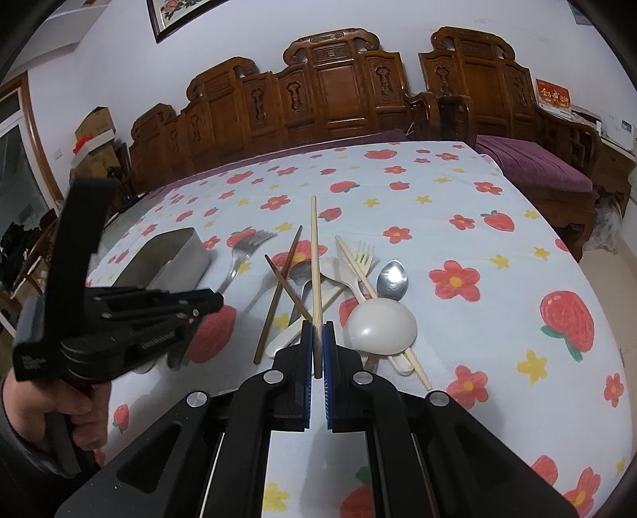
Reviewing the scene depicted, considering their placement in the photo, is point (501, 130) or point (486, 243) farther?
point (501, 130)

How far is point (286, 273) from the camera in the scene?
27.9cm

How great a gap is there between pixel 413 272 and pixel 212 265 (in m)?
0.264

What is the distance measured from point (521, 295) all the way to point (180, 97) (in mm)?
1935

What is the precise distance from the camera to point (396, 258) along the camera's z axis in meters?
0.257

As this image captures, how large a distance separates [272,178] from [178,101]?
56.31 inches

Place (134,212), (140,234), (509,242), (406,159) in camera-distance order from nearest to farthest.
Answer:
(509,242) → (406,159) → (140,234) → (134,212)

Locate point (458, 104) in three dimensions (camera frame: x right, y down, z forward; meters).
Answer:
(0.464, -0.538, 0.568)

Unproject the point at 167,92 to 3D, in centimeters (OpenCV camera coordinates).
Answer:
(-106.1, -125.1, 115.3)

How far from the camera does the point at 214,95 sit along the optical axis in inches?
44.73

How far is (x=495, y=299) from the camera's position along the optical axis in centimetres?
18.5

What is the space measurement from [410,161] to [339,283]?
371 millimetres

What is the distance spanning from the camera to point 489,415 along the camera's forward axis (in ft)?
0.385

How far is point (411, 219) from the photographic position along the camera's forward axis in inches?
11.98

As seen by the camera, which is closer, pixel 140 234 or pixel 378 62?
pixel 140 234

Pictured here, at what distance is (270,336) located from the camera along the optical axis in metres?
0.218

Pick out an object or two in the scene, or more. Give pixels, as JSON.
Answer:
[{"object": "pale chopstick", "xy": [315, 255]}, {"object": "purple cushioned bench", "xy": [534, 167]}]

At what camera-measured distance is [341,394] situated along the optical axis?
70 mm
